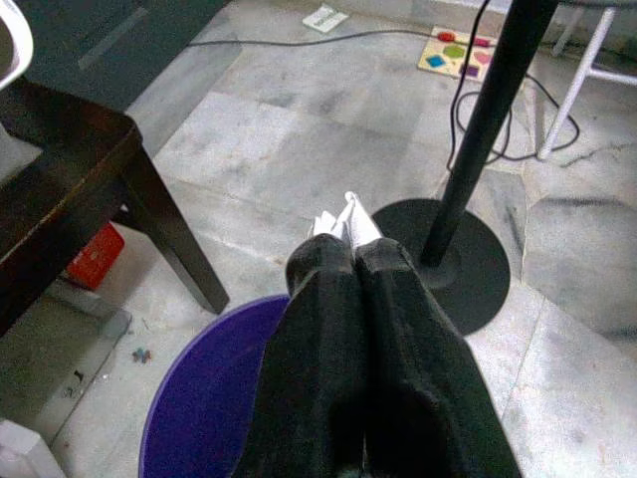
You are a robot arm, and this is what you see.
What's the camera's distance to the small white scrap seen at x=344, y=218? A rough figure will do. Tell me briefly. The depth is 0.12 m.
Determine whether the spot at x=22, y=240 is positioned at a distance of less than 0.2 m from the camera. No
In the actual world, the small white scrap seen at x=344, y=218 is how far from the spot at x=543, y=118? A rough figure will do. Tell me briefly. Best guess: 1.00 m.
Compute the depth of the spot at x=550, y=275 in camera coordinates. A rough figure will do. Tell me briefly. Depth: 0.75 m.
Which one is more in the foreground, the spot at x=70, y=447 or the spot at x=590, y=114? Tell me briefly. The spot at x=70, y=447, by the look of it.
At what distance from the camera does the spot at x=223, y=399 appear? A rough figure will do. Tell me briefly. 0.47 m.
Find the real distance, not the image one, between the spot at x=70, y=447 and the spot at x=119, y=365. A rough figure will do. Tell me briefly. 0.13 m
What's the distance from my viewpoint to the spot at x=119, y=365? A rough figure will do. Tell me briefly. It's about 0.69 m away.
